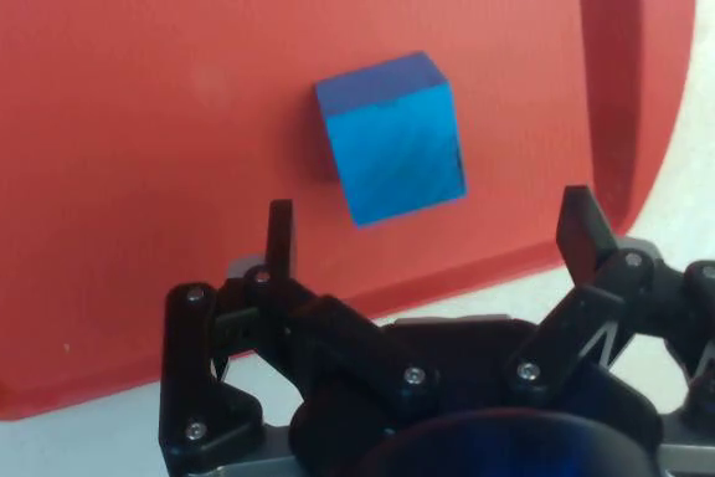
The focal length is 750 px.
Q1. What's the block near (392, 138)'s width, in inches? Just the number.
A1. 2.0

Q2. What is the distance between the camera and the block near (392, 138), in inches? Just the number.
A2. 11.6

